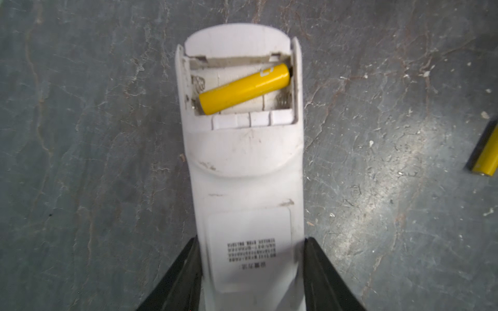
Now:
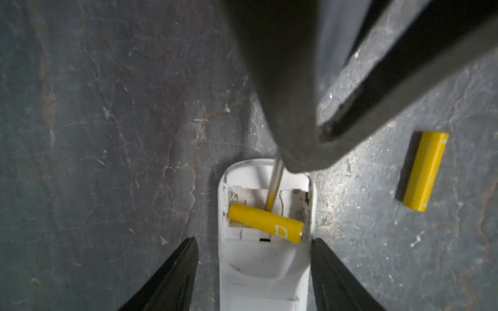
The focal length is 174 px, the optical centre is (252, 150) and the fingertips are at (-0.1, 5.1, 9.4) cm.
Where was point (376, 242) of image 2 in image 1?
[455, 203]
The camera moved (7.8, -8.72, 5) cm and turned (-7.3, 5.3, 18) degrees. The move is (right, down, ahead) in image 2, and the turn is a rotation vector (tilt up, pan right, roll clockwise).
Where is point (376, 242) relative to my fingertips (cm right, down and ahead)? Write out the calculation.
In image 1: (455, 203)
Lens distortion: small
Corrected for the turn = (455, 203) rotated by (7.3, -5.3, -18) degrees = (422, 120)
Disparity in y = 120 - 242 = -122 px
Pixels from centre = 120 - 150 = -30 px
Depth = (focal length * move down - pixels from centre * move ahead) / disparity = (174 * (-8.72) - (-30) * 5) / (-122) = (-1517.28 - (-150)) / (-122) = -1367.28 / (-122) = 11.2 cm
Right of the camera ≈ 8.0 cm
Down from the camera ≈ 5.6 cm
Offset = (right, down, depth) - fingertips = (8.0, 5.6, 11.2) - (-0.1, 5.1, 9.4) = (8.1, 0.5, 1.8) cm
Between the fingers? no
